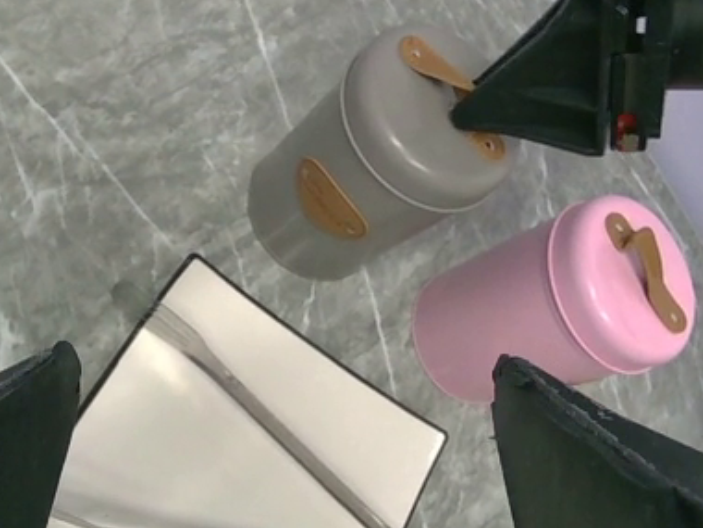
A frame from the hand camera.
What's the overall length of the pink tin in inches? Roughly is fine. 7
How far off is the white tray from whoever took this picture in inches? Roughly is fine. 16
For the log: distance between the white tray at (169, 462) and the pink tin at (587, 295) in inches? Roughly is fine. 10
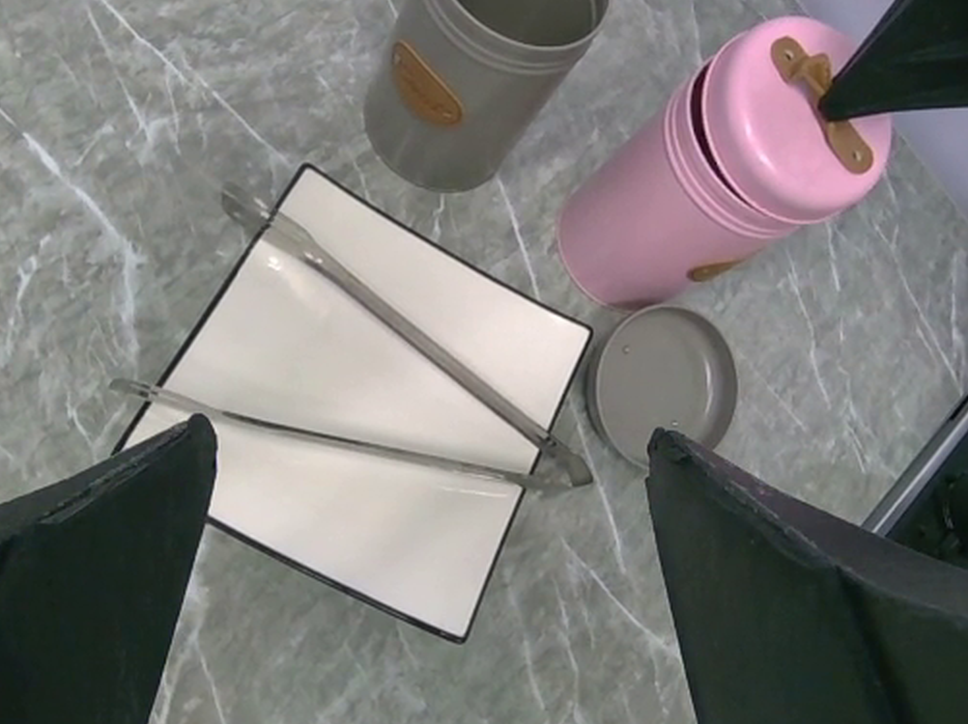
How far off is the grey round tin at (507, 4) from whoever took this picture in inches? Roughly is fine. 18
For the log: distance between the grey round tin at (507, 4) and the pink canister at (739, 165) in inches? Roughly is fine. 7
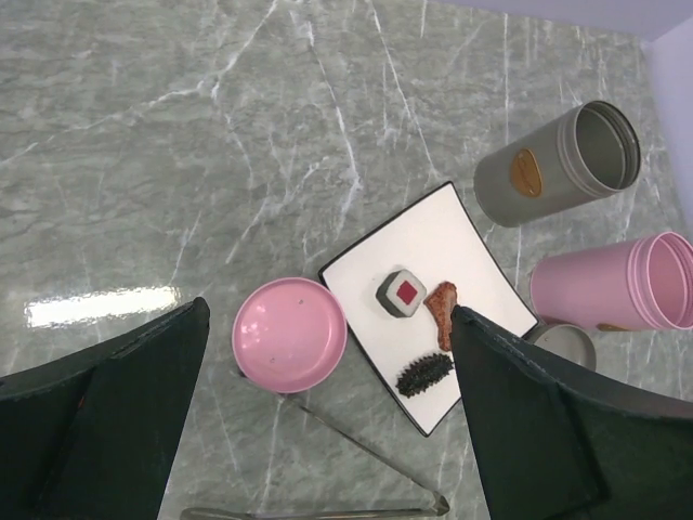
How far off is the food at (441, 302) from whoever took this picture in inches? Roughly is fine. 20
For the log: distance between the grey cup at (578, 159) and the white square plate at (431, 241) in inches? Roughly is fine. 7
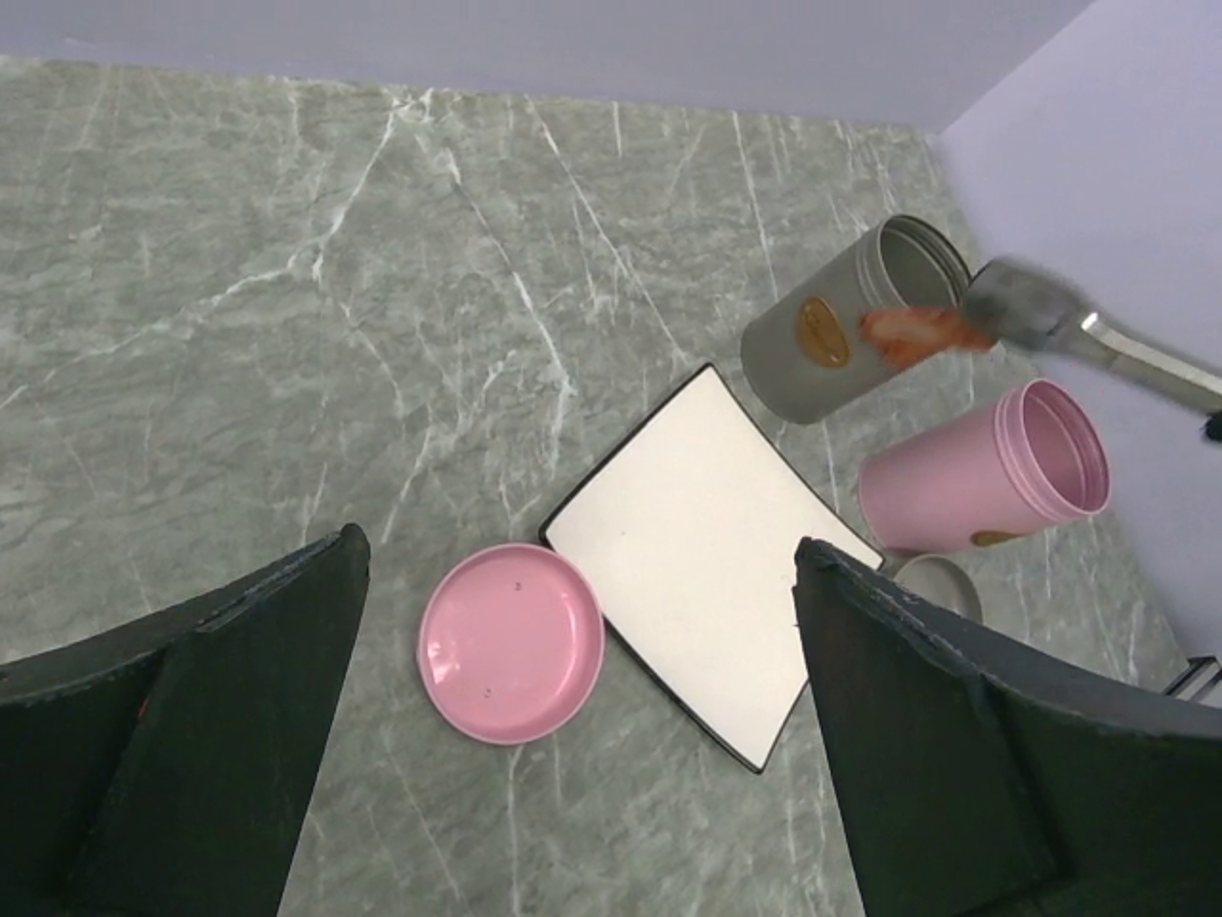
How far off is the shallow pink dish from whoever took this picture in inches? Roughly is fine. 18
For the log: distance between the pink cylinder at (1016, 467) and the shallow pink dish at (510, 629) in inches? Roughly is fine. 15
